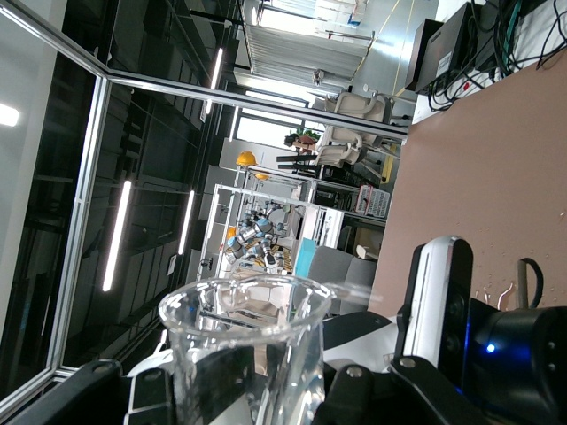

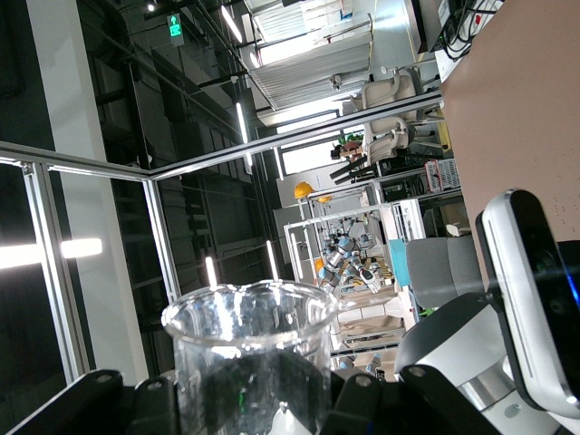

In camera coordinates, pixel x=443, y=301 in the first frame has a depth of 0.239 m.
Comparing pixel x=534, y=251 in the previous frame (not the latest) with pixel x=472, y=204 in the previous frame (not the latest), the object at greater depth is pixel x=472, y=204 in the previous frame (not the latest).
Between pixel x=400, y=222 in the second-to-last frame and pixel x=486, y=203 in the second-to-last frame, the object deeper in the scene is pixel x=400, y=222 in the second-to-last frame.
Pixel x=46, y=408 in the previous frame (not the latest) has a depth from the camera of 0.084 m.
